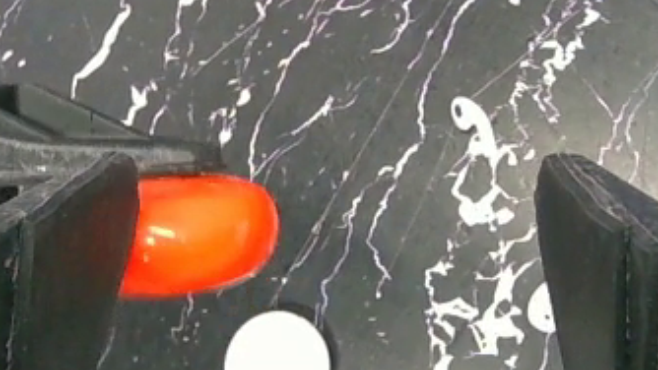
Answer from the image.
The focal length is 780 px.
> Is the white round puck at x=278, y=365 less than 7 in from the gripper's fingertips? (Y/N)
N.
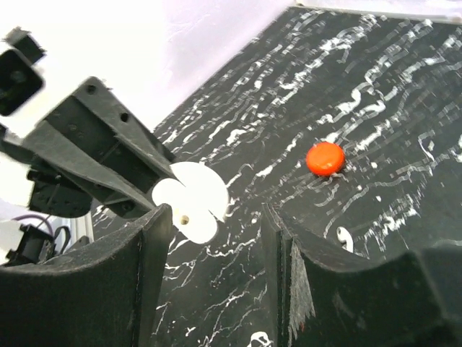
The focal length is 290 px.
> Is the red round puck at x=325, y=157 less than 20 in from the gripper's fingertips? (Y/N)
Y.
